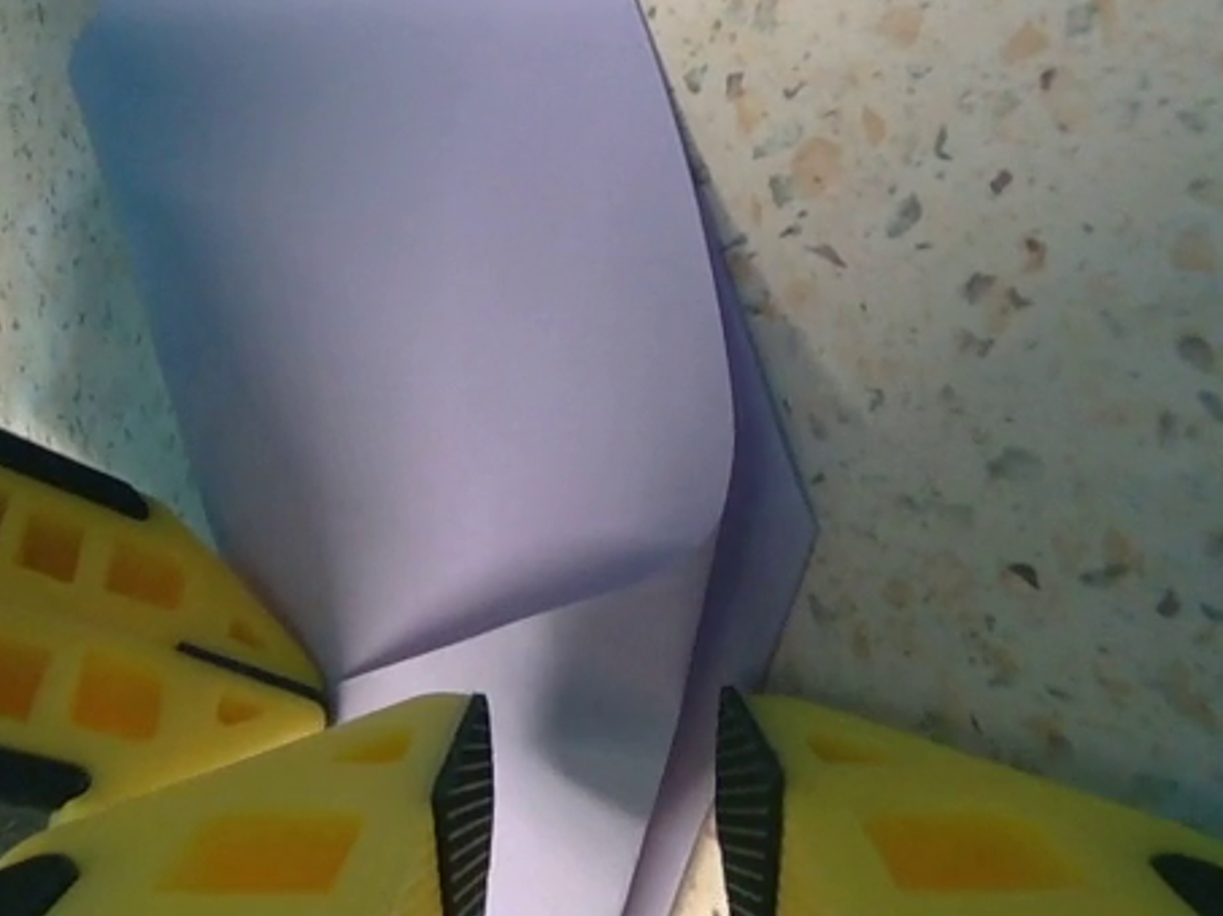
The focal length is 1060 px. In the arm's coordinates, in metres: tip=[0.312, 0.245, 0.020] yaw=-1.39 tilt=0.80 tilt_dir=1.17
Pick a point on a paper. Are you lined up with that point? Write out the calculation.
Paper: at (473, 412)
Where the gripper would land if it went straight down: (683, 707)
Error right in the image: about -0.028 m
Error up in the image: about 0.027 m
Image right, in the arm's axes = (cos(yaw), sin(yaw)) = (cos(-1.39), sin(-1.39)) = (0.180, -0.984)
Image up, in the arm's axes = (-sin(yaw), cos(yaw)) = (0.984, 0.180)
Move = error right * image right + error up * image up = -0.028 * (0.180, -0.984) + 0.027 * (0.984, 0.180) = (0.022, 0.032) m
New position = tip + move = (0.312, 0.245) + (0.022, 0.032) = (0.334, 0.277) m
Distance to move = sqrt(0.022^2 + 0.032^2) = 0.039 m
Lined up (within 0.02 m)? 0.039 >= 0.02, so no
